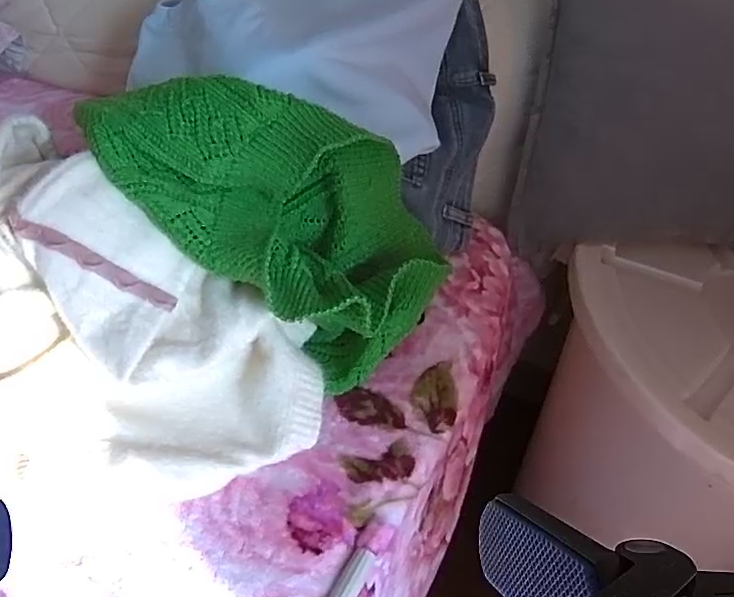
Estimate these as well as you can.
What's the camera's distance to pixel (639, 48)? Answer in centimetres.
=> ~71.8 cm
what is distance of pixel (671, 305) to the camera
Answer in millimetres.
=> ~782 mm
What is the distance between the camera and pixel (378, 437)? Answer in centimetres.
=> ~62.4 cm
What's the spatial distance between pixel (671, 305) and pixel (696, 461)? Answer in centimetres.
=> ~19.2 cm
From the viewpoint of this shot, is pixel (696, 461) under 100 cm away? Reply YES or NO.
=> YES
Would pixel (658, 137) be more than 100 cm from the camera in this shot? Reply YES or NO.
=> NO
